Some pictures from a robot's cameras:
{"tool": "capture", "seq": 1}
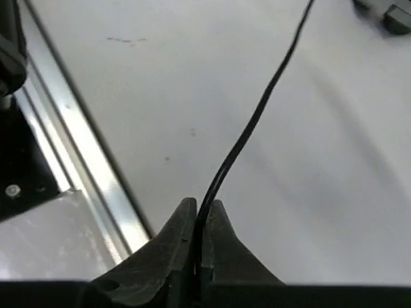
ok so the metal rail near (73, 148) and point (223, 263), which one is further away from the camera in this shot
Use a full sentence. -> Seen from the camera, of the metal rail near (73, 148) and point (223, 263) the further one is the metal rail near (73, 148).
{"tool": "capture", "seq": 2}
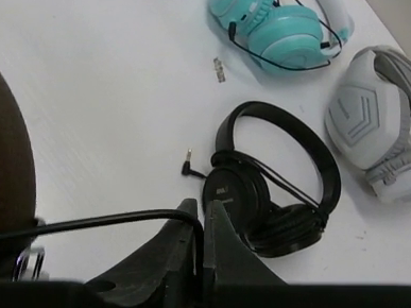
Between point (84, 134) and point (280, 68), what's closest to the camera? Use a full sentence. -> Point (84, 134) and point (280, 68) differ in depth, and the closer of them is point (84, 134).
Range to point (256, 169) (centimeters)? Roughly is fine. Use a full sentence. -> The photo places point (256, 169) at a depth of 39 centimeters.
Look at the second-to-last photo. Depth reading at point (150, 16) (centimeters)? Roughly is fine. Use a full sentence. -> Point (150, 16) appears at a camera distance of 47 centimeters.
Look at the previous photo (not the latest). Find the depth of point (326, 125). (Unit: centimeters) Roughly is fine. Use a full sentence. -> Measured from the camera, point (326, 125) is 47 centimeters away.
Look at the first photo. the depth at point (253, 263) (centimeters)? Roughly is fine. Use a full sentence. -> The distance from the camera to point (253, 263) comes out to 9 centimeters.
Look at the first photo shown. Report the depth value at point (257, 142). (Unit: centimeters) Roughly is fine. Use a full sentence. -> Looking through the camera, point (257, 142) is about 44 centimeters away.
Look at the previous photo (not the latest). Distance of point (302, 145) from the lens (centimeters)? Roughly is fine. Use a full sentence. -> In camera coordinates, point (302, 145) has a depth of 45 centimeters.
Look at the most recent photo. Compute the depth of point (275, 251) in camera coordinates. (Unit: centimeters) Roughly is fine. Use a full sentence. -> The depth at point (275, 251) is 38 centimeters.
